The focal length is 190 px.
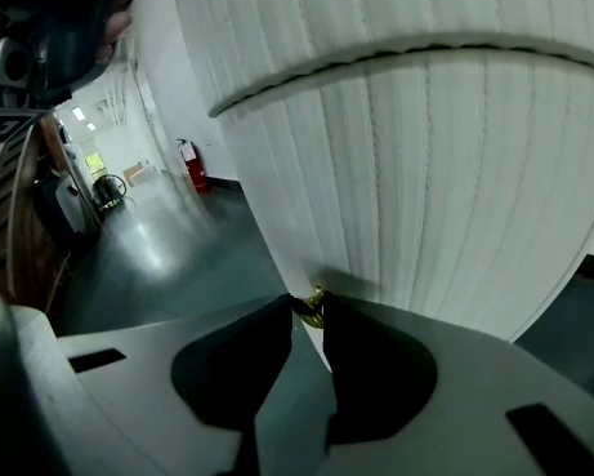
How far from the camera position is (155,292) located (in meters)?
0.783

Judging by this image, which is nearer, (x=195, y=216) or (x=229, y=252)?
(x=229, y=252)

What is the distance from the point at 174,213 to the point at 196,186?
13.04 inches

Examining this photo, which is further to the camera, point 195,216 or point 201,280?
point 195,216

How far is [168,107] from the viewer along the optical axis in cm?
155.8

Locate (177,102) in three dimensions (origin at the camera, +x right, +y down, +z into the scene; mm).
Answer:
(-1105, -1152, 1333)

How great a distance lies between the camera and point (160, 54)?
109.4cm

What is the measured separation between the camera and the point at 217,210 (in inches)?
50.55

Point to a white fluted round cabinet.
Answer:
(438, 199)

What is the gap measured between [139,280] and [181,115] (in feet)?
4.748

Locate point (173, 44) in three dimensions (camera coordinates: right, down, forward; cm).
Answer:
(-98.2, -138.6, 88.8)

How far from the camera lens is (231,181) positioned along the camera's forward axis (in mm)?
1425

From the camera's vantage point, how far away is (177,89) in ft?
3.982

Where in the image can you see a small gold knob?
[309,306]

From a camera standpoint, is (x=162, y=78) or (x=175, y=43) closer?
(x=175, y=43)

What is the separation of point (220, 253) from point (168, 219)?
86.4cm

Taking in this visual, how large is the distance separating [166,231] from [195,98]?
967 mm

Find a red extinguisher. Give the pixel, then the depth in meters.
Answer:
(195,168), 1.545 meters

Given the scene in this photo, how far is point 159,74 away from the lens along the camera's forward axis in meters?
1.319

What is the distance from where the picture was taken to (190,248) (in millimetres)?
998
